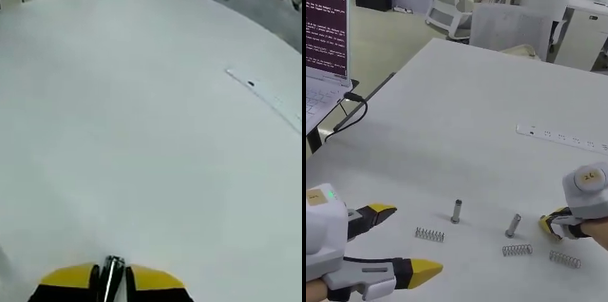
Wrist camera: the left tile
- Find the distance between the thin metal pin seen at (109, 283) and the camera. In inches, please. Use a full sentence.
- Relative to the camera, the thin metal pin seen at (109, 283) sits at a depth of 4.2 in.
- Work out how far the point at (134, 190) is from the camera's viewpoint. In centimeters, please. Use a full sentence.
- From where the picture was taken, the point at (134, 190) is about 15.4 cm away.
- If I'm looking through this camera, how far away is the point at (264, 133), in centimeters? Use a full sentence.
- Looking through the camera, the point at (264, 133) is about 23.8 cm away.
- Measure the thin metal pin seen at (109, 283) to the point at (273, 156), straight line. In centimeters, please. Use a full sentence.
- The actual distance between the thin metal pin seen at (109, 283) and the point at (273, 156) is close to 20.4 cm.
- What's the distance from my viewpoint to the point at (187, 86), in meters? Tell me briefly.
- The point at (187, 86) is at a depth of 0.252 m.
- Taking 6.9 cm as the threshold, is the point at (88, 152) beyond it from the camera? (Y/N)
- Y
